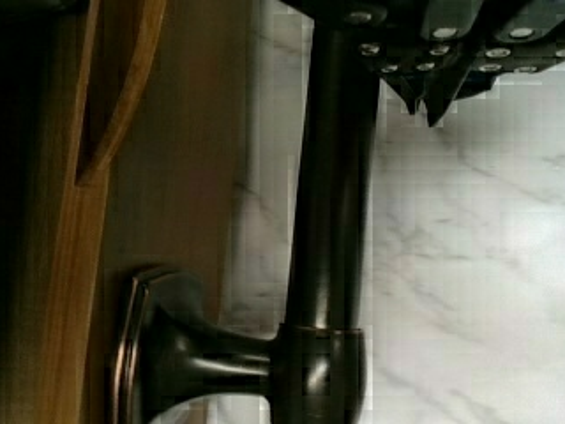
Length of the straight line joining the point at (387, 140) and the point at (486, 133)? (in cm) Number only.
4.2
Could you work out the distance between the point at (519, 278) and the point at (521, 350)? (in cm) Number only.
2.9
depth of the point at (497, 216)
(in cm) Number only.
22.2
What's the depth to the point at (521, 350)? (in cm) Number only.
21.4
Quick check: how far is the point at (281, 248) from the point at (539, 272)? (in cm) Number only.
10.8
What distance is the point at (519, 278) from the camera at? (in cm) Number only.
21.8
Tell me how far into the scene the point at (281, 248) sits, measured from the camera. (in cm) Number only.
23.9
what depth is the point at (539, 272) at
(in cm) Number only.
21.6
